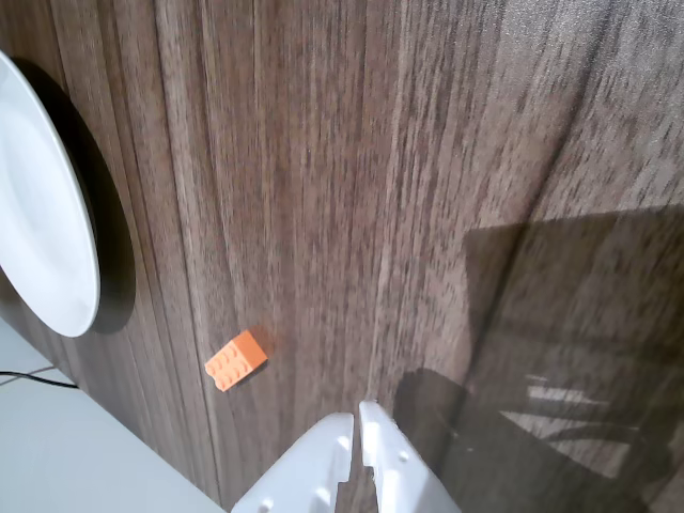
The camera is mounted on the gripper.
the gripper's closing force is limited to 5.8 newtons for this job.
Guess how far the point at <237, 470> is from the lens.
239 mm.

Looking at this photo, what's the depth of the point at <259, 333>?
175 mm.

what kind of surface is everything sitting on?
a brown wood-grain surface

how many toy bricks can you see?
just one

Which is further into the scene, the brick seen at <236, 360> or the point at <196, 393>?
The point at <196, 393>.

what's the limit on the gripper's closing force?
the closing force is limited to 5.8 newtons.

From where this photo was taken, how far away is the point at <237, 217>?
156 mm.

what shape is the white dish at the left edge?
round, partly cut off

